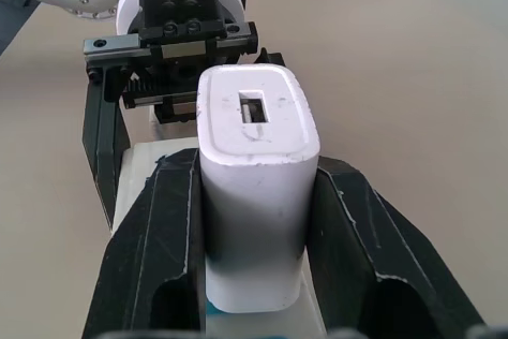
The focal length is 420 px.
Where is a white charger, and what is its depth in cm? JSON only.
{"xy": [254, 179], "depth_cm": 7.7}
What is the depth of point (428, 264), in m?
0.06
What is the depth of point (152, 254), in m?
0.06
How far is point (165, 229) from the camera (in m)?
0.07
